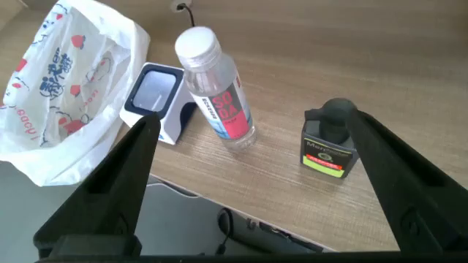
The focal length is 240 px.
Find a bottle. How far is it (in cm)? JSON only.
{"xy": [212, 79], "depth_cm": 23.0}
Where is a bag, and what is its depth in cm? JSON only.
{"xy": [75, 75], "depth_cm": 51.3}
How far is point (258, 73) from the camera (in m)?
0.44
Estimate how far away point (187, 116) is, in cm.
40.5
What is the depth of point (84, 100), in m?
0.50
